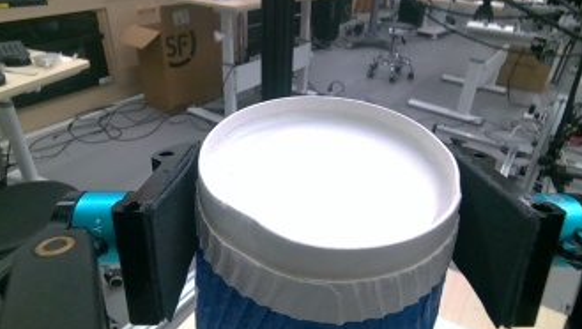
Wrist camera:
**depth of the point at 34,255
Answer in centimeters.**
6.2 cm

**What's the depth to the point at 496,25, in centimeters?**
127.2 cm

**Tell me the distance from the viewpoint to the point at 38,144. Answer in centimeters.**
207.4 cm

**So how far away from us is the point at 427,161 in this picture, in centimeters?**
9.7 cm

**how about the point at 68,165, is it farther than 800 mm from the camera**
yes

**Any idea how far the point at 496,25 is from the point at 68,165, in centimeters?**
197.3 cm

